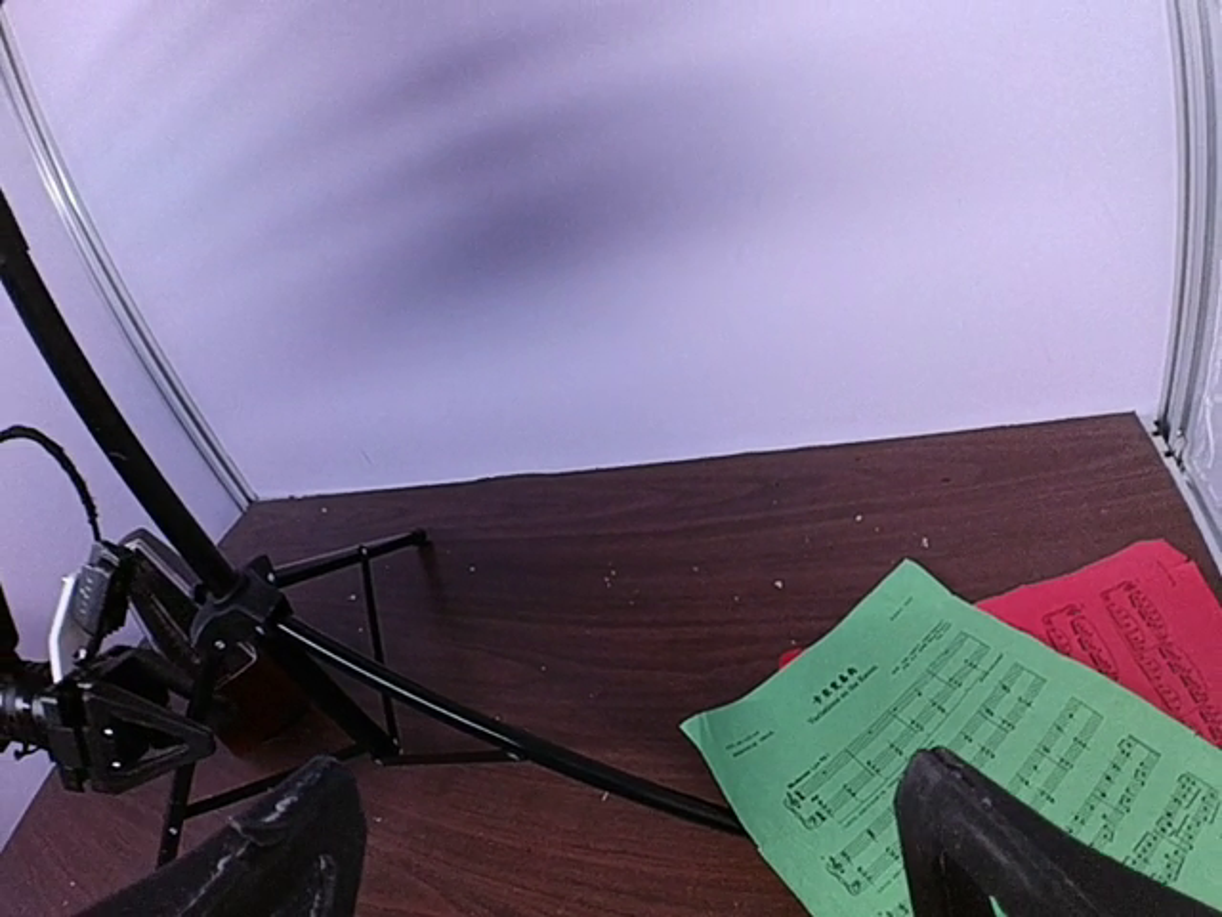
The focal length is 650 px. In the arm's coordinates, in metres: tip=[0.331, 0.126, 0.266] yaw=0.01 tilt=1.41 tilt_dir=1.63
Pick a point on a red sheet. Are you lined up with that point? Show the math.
Red sheet: at (1127, 621)
Spot straight below the gripper: below the image
Gap right in the image ≈ 0.249 m
Gap up in the image ≈ 0.158 m
Image right, in the arm's axes = (cos(yaw), sin(yaw)) = (cos(0.01), sin(0.01)) = (1.000, 0.010)
Image up, in the arm's axes = (-sin(yaw), cos(yaw)) = (-0.010, 1.000)
Move = gap right × image right + gap up × image up = 0.249 × (1.000, 0.010) + 0.158 × (-0.010, 1.000) = (0.247, 0.160) m
Target = tip + move = (0.331, 0.126) + (0.247, 0.160) = (0.578, 0.286) m
Distance to move = √(0.247² + 0.160²) = 0.294 m
Lined up (within 0.02 m)? 0.294 ≥ 0.02, so no
